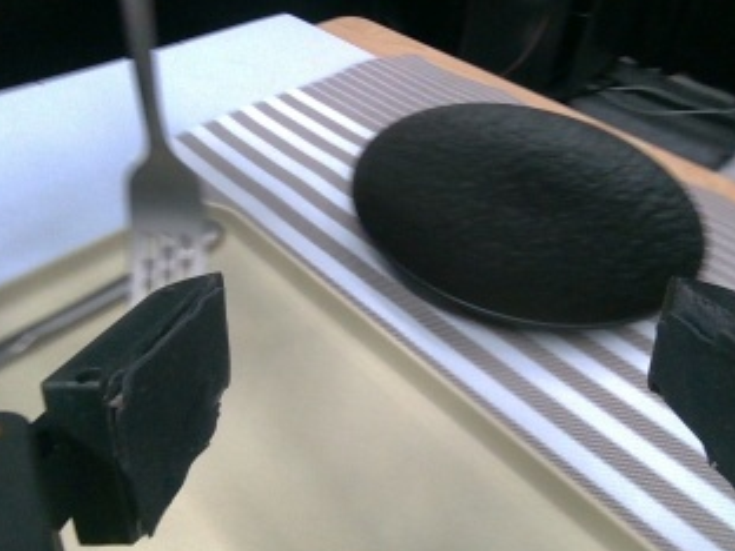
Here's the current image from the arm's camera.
What is the depth value of the round black plate at pixel (526, 222) in mm? Return JSON.
Answer: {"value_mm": 305}
